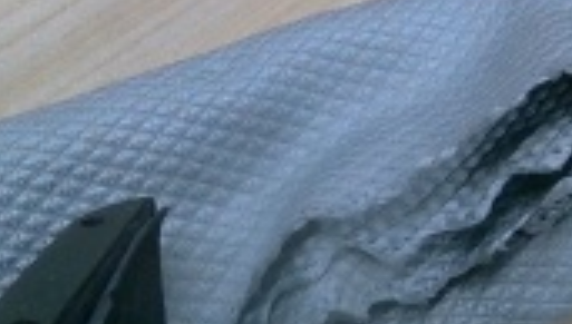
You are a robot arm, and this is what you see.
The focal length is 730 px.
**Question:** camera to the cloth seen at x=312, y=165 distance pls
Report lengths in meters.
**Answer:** 0.116m

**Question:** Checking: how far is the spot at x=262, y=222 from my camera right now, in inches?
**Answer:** 4.4in

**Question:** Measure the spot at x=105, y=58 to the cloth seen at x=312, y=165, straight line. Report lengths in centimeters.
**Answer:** 4.8cm

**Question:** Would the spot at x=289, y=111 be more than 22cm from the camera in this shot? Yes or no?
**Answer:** No

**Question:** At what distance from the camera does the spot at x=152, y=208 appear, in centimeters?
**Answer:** 9.9cm

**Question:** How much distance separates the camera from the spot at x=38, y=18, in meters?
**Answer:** 0.141m

